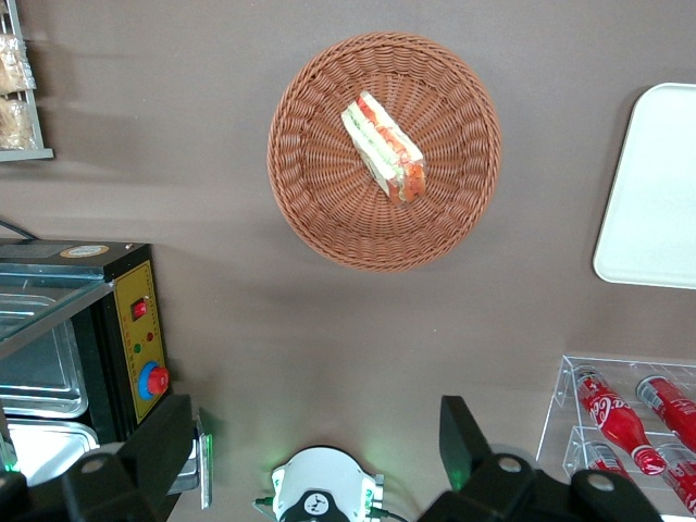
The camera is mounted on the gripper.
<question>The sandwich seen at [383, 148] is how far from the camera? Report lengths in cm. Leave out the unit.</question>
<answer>47.4</answer>
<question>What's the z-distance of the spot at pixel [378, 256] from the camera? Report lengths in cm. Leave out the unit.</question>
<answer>58.4</answer>
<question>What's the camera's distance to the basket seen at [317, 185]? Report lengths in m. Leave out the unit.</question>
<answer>0.588</answer>
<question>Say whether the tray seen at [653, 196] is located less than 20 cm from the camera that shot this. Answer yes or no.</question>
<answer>No.</answer>
